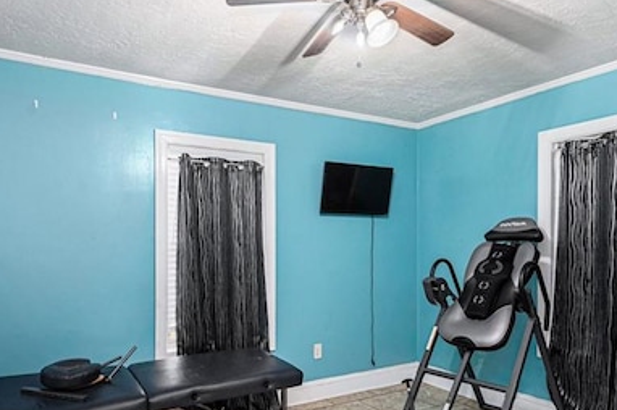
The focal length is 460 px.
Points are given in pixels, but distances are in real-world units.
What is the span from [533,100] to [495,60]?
31.1 inches

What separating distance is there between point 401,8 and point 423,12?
1.80 ft

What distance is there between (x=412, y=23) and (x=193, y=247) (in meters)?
2.18

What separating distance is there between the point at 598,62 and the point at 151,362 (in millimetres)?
3666

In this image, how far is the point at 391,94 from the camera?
12.9 ft

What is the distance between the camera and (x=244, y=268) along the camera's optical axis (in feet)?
11.9

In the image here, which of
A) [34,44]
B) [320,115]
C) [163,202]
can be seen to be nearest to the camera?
[34,44]

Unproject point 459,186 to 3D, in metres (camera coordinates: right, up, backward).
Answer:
(1.42, 0.16, -4.37)

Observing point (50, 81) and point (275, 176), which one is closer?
point (50, 81)

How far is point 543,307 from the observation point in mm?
3493

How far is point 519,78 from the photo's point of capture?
3.57 m

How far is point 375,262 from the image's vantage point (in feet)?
14.7

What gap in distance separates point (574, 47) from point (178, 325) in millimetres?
3273

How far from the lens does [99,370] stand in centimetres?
257

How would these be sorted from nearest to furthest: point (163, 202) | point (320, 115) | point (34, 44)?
point (34, 44), point (163, 202), point (320, 115)

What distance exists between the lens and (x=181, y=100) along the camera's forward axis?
11.8 feet

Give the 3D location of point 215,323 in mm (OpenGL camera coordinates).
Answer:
(-723, -930, -3486)

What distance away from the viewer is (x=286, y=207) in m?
4.02

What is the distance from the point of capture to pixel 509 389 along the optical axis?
8.76ft

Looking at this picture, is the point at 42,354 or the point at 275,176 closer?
the point at 42,354

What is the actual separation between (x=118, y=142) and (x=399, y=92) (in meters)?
2.23

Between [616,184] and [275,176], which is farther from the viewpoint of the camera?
[275,176]

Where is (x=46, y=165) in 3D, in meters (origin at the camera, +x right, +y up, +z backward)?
(-1.75, 0.25, -3.08)
